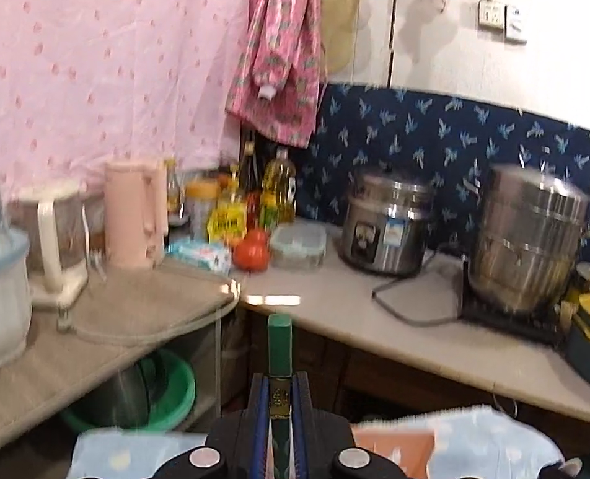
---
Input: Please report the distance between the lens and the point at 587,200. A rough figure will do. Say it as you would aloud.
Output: Twenty-seven inches
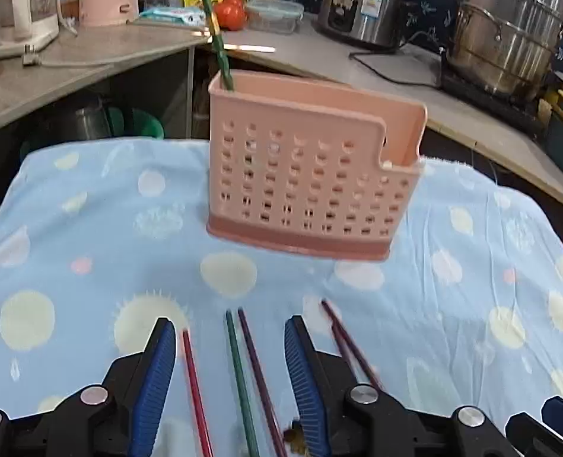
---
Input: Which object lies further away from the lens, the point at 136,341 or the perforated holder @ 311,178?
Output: The perforated holder @ 311,178
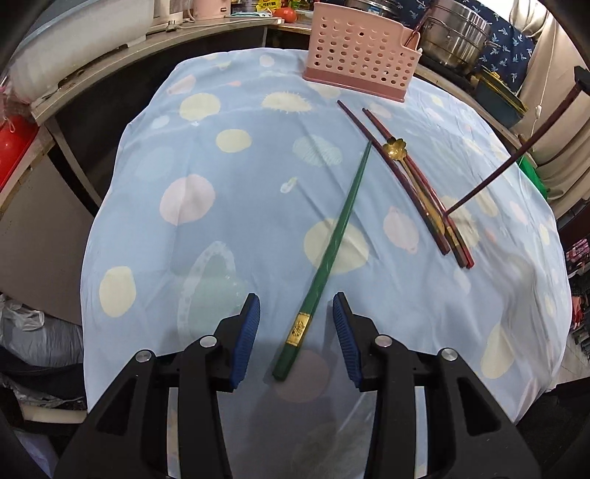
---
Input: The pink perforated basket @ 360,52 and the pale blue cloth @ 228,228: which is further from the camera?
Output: The pink perforated basket
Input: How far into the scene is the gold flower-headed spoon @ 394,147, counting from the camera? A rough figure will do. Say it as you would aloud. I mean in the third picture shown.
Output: Nine inches
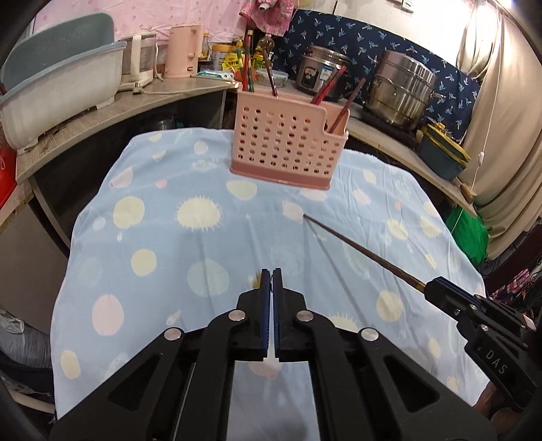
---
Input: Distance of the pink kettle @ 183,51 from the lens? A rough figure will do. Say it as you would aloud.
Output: Twenty-three inches
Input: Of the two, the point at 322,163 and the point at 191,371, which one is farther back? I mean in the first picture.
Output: The point at 322,163
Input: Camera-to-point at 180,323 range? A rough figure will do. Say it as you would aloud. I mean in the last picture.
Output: Seven inches
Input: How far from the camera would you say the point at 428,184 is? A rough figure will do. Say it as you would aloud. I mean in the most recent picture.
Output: Twenty-four inches
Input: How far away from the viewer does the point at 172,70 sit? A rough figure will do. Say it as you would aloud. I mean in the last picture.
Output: Twenty-five inches
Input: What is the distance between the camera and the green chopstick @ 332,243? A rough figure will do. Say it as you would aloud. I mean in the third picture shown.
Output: Six inches
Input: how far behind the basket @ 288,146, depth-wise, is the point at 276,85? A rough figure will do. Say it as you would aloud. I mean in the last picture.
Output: Twenty inches
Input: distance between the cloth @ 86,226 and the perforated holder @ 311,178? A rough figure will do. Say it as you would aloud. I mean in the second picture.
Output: Eight inches
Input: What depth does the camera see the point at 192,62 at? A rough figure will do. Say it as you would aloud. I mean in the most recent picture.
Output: Twenty-five inches
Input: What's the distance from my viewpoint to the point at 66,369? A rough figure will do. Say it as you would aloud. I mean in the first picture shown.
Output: Nineteen inches
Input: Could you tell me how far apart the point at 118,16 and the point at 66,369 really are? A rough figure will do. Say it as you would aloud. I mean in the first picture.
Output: Thirty-one inches
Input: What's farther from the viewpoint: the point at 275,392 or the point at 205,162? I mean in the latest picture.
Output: The point at 205,162
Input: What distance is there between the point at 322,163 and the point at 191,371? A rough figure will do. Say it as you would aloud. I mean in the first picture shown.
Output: Thirty-three inches
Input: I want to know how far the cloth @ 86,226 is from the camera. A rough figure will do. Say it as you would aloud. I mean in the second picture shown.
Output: Twelve inches
